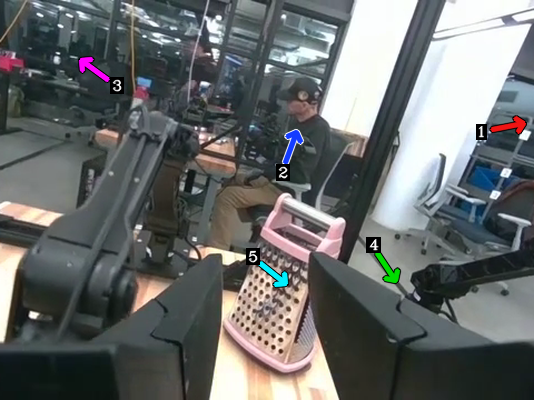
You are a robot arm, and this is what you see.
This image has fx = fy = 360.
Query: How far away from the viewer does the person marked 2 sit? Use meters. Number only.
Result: 2.10
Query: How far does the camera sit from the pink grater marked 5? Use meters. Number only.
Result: 0.55
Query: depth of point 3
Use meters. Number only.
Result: 4.08
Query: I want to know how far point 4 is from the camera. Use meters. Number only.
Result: 3.42
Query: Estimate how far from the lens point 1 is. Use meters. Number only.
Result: 4.04
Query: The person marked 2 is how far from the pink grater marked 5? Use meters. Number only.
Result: 1.63
